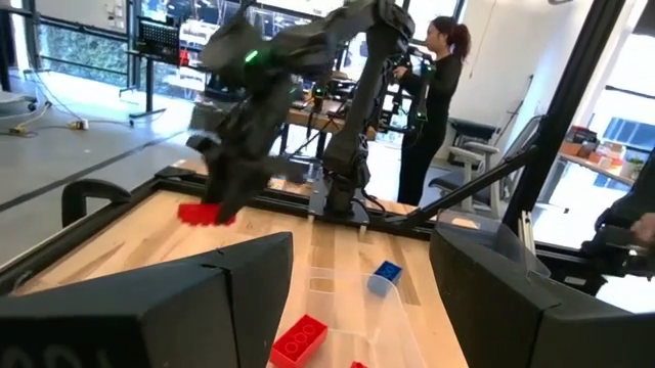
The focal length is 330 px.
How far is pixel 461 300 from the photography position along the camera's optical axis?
86 mm

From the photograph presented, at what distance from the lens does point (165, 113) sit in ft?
14.13

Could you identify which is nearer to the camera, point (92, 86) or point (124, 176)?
point (124, 176)

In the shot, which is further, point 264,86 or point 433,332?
point 433,332

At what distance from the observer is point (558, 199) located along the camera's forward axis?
12.077 feet

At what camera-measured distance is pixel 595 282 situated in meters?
0.71

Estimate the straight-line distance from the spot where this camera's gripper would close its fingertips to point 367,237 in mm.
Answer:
561

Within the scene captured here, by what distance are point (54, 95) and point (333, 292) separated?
4.79m

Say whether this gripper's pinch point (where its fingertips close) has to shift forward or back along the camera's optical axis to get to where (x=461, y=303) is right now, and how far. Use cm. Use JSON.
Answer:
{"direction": "back", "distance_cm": 2.3}

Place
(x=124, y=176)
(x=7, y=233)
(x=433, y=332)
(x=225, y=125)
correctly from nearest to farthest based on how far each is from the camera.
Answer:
(x=225, y=125) < (x=433, y=332) < (x=7, y=233) < (x=124, y=176)

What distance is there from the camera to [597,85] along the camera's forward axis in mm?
3672

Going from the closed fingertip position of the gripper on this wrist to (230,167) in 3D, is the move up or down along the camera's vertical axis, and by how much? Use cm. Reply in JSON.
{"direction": "up", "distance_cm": 4.4}

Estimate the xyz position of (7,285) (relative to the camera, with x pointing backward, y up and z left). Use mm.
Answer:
(-361, -108, 355)

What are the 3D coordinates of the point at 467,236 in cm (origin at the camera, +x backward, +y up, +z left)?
(-67.8, -10.1, -27.9)

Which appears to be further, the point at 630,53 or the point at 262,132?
the point at 630,53

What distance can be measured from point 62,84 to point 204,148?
4.85m

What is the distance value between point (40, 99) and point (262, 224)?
4.33 metres

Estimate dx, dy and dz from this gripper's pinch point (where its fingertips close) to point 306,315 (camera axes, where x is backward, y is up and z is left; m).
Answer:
(-0.276, -0.130, 0.039)

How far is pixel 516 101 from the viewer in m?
3.96

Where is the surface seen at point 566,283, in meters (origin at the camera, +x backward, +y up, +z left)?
(-0.716, -0.211, -0.514)

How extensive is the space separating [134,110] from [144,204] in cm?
399.1

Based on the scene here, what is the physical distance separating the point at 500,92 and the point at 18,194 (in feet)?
14.81

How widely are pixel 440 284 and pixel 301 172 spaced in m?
0.30

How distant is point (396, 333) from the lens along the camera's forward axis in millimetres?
429

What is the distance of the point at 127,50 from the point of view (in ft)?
12.04

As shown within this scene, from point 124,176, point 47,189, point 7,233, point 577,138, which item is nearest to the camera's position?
point 7,233

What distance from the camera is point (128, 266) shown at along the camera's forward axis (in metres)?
0.44
